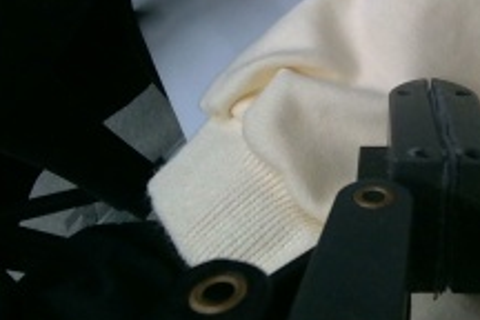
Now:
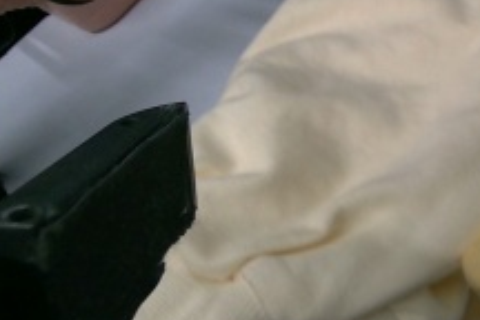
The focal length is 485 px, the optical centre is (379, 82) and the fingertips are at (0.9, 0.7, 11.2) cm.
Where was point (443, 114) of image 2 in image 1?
out of view
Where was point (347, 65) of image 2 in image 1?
out of view
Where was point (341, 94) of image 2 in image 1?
out of view
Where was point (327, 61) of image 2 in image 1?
out of view
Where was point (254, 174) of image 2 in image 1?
[384, 93]
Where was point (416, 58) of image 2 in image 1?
out of view
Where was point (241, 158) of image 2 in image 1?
[368, 64]
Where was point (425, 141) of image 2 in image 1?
out of view
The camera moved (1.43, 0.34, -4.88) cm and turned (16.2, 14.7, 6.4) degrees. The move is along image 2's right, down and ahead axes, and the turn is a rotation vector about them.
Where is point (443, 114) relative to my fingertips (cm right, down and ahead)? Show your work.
Match in image 1: out of view, so can't triangulate
Depth ≈ 16.7 cm
Right of the camera = (x − centre x) × depth / focal length = (443 − 379) × 16.7 / 485 = 2.2 cm
Down from the camera = (y − centre y) × depth / focal length = (114 − 82) × 16.7 / 485 = 1.1 cm
Offset = (right, down, depth) − fingertips = (2.2, 1.1, 16.7) − (0.9, 0.7, 11.2) = (1.3, 0.4, 5.5) cm
Would closing now pinch that exact spot? no
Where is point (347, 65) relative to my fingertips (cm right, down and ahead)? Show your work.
Match in image 1: out of view, so can't triangulate
Depth ≈ 19.8 cm
Right of the camera = (x − centre x) × depth / focal length = (347 − 379) × 19.8 / 485 = -1.3 cm
Down from the camera = (y − centre y) × depth / focal length = (65 − 82) × 19.8 / 485 = -0.7 cm
Offset = (right, down, depth) − fingertips = (-1.3, -0.7, 19.8) − (0.9, 0.7, 11.2) = (-2.2, -1.4, 8.6) cm
Would closing now pinch that exact spot? no
